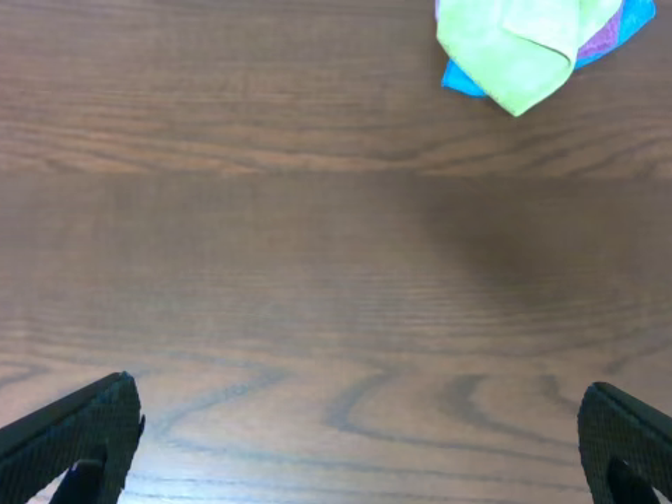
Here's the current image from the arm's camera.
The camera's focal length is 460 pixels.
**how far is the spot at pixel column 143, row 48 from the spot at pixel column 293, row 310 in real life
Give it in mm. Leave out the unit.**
320

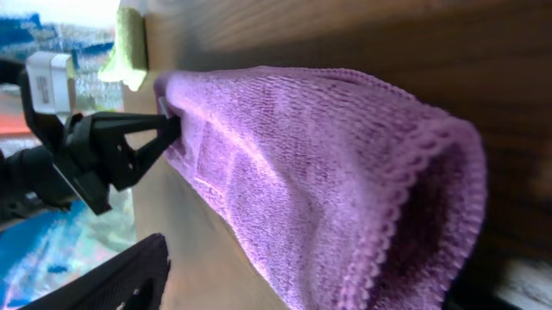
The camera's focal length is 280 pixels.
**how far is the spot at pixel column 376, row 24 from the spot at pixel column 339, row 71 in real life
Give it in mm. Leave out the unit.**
19

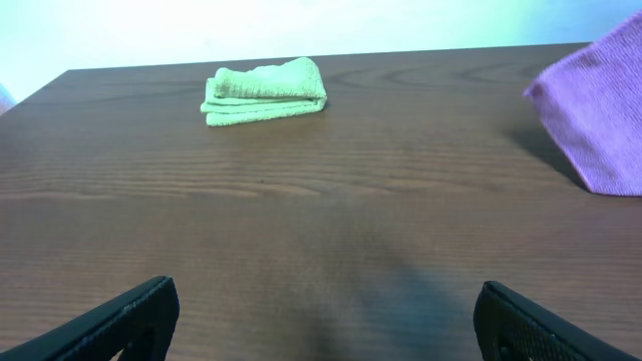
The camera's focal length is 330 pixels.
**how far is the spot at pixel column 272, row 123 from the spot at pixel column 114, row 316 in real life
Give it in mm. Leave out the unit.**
375

